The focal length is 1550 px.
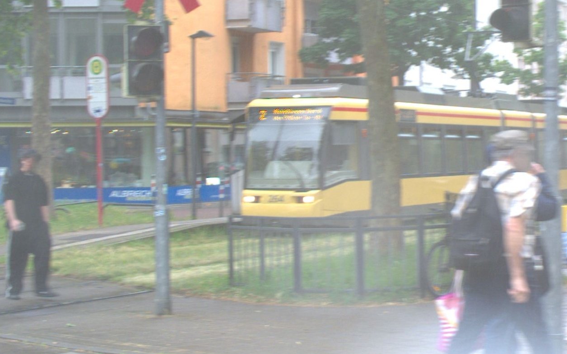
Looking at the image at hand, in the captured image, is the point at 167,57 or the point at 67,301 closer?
the point at 67,301

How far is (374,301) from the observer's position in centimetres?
1729

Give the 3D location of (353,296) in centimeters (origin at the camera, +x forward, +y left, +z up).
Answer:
(1748, -79, -134)

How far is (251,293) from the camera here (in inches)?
727

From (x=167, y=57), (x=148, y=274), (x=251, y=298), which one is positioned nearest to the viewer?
(x=251, y=298)

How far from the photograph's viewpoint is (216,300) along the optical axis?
18754mm

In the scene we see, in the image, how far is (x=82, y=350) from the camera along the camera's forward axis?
13.8 meters

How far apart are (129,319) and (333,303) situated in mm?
2510

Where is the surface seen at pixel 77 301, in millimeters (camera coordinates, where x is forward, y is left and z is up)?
(18845, 2500, -1494)

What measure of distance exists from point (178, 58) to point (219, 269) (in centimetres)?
2562

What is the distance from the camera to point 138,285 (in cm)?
2091

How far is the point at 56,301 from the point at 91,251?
8.99 m

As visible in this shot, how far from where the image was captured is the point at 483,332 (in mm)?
8755

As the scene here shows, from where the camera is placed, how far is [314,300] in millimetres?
17555

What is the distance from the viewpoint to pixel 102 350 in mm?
13724

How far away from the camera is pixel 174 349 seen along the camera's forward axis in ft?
44.0

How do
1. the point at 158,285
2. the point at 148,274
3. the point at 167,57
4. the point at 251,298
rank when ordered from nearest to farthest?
the point at 251,298
the point at 158,285
the point at 148,274
the point at 167,57

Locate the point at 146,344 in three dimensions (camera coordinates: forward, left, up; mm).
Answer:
(14163, 1250, -1521)

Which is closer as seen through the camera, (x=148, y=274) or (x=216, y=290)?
(x=216, y=290)

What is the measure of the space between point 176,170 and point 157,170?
80cm

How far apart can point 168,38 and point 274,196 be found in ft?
49.9

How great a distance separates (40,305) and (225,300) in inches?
90.1
